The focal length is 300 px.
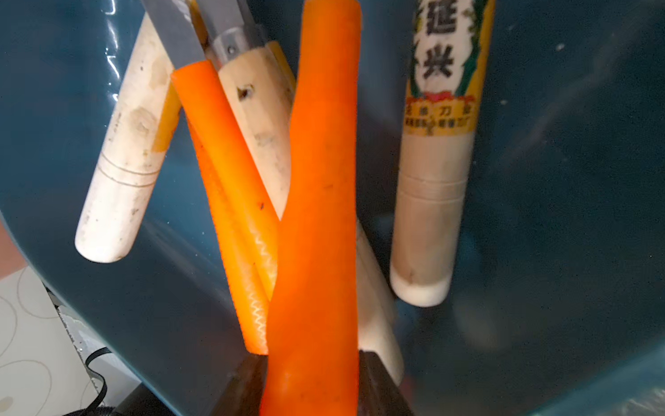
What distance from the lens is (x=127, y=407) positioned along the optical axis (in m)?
0.248

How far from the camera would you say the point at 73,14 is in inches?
5.60

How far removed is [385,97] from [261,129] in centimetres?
5.2

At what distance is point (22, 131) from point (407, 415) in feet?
0.723

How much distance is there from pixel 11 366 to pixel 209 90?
0.541 m

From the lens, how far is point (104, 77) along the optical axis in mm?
167

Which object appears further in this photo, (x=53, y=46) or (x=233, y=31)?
(x=53, y=46)

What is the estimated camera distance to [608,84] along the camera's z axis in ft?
0.299

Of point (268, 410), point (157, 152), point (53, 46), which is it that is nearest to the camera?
point (268, 410)

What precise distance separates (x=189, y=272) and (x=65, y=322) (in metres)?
0.361

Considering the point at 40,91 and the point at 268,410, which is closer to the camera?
the point at 268,410

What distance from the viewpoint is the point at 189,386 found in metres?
0.167

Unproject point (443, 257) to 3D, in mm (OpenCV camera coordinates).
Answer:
(41, 17, 115)

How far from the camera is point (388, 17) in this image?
108mm

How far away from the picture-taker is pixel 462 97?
91mm

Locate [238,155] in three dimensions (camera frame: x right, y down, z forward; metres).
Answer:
(-0.034, -0.018, 0.106)

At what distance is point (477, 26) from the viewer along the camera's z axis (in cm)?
8.4

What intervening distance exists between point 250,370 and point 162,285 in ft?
0.481

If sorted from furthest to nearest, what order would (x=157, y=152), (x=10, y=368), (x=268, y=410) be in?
(x=10, y=368) > (x=157, y=152) > (x=268, y=410)

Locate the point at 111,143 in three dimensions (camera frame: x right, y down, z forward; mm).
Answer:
(-90, -25, 115)

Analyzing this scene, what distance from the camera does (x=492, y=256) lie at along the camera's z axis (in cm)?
11.4

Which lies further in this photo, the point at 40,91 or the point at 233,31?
the point at 40,91

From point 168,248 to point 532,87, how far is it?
222 mm
